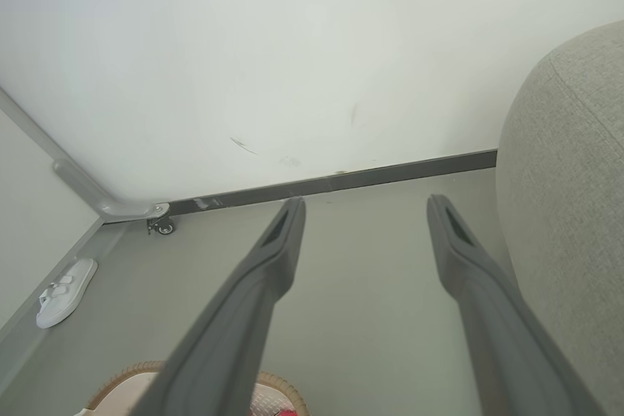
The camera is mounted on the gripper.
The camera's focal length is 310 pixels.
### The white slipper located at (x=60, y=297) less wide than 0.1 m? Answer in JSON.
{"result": true}

